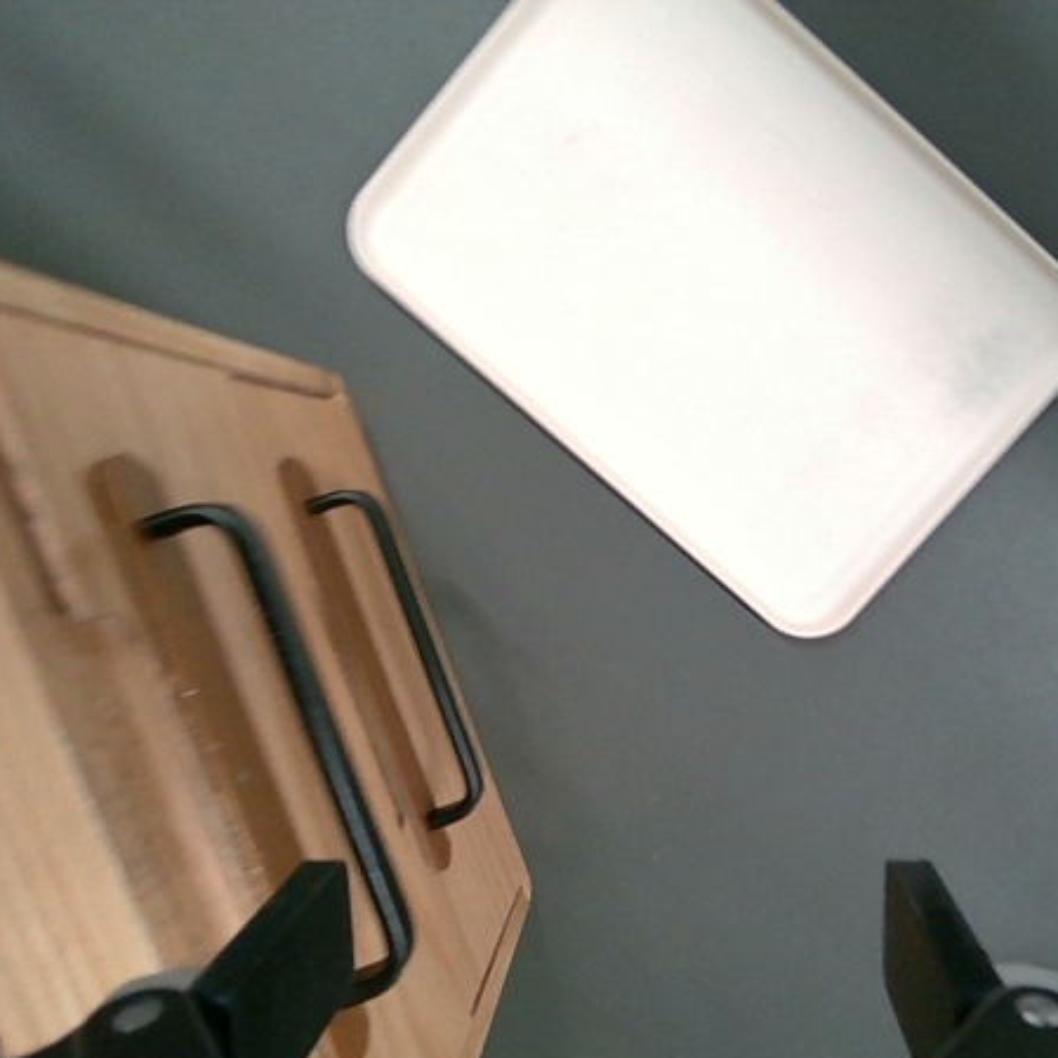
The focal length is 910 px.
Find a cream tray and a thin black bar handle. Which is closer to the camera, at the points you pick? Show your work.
Cream tray: pixel (724, 283), depth: about 53.4 cm
Thin black bar handle: pixel (309, 701), depth: about 28.4 cm
Compare the depths: 28.4 < 53.4
Closer to the camera: thin black bar handle
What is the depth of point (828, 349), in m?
0.54
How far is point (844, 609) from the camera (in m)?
0.55
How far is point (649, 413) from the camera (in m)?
0.54
